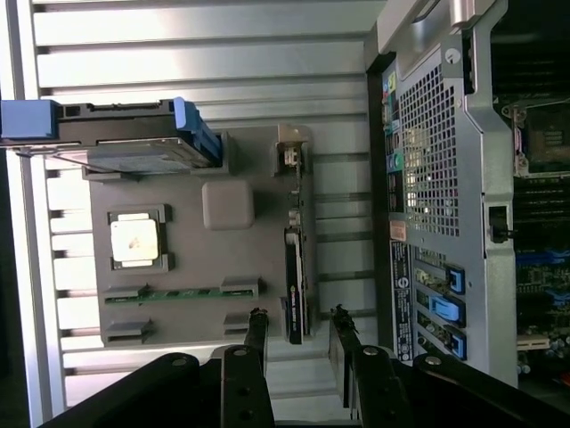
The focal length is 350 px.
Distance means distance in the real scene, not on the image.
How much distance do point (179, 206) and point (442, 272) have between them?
0.238m

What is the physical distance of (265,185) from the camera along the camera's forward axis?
344 millimetres

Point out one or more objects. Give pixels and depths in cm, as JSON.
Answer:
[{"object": "gpu", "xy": [296, 279], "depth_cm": 27.2}]

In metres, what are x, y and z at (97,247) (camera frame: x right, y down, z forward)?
(-0.181, 0.028, 0.338)

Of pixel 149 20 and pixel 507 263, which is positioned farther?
pixel 149 20

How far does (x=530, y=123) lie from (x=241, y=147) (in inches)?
11.00

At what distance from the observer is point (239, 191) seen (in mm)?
203

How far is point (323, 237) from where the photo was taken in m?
0.354

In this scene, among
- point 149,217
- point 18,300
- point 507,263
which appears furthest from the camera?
point 18,300

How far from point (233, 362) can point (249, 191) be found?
0.400 feet

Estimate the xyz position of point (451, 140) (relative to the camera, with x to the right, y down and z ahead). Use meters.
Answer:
(0.103, -0.048, 0.215)

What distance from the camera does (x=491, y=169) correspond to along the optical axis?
184 mm

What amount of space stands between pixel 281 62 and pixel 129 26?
0.153 metres

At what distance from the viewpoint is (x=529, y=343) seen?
0.331 meters

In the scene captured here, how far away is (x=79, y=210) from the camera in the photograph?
0.346m

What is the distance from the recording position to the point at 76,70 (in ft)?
1.121

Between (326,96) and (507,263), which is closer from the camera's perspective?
(507,263)

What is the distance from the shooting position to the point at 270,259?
0.347 meters
